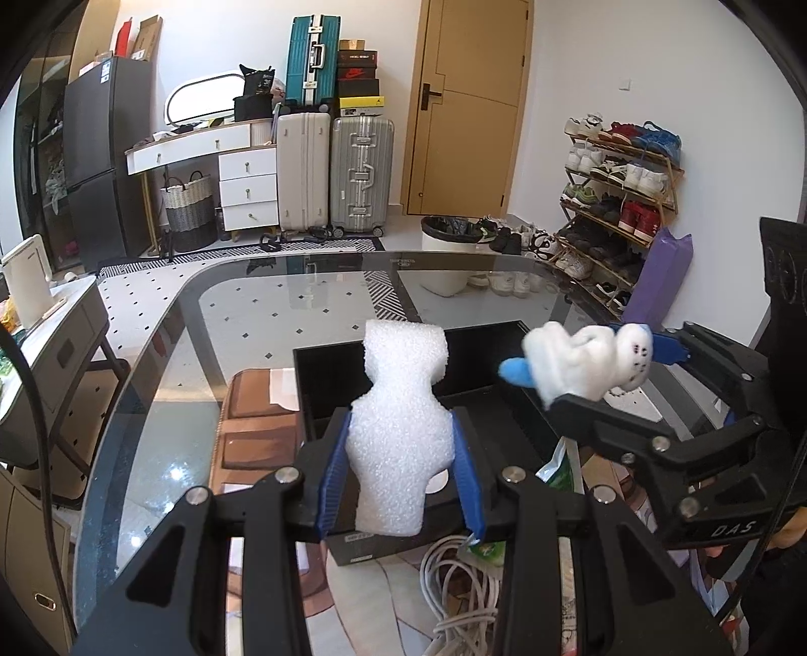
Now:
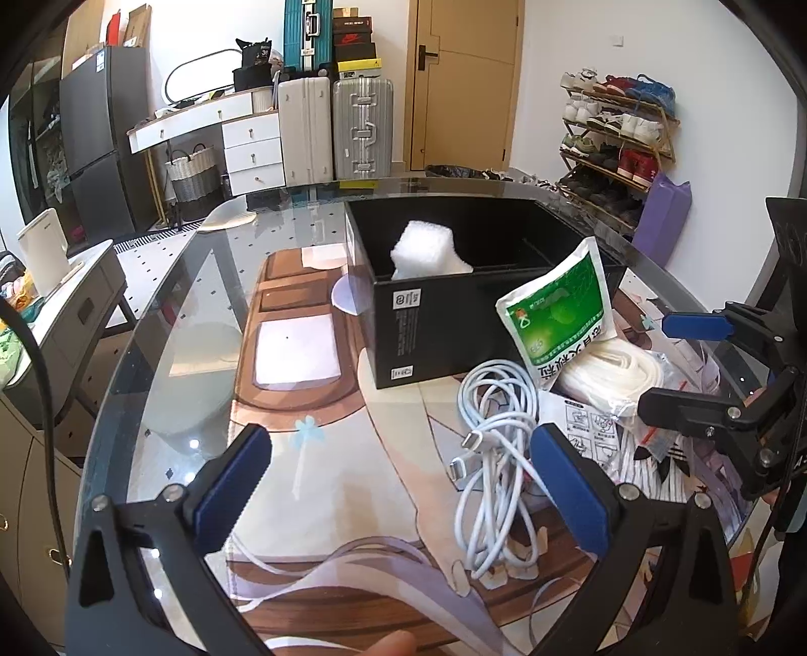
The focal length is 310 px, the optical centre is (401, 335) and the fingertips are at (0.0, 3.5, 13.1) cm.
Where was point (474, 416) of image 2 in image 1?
[437, 605]
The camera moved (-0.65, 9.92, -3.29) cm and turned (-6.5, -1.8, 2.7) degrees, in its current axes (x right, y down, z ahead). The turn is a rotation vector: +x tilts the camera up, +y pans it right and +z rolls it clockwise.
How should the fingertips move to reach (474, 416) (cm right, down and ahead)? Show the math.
Match in image 1: (437, 605)
Lens distortion: too large to triangulate
Depth by eye ≈ 15.8 cm
Right of the camera ≈ 3.9 cm
Down from the camera ≈ 4.3 cm
Offset = (right, down, depth) − fingertips = (3.9, 4.3, 15.8) − (0.0, 3.5, 13.1) = (3.9, 0.8, 2.7) cm
If I closed now, would that point be between the fingertips? no
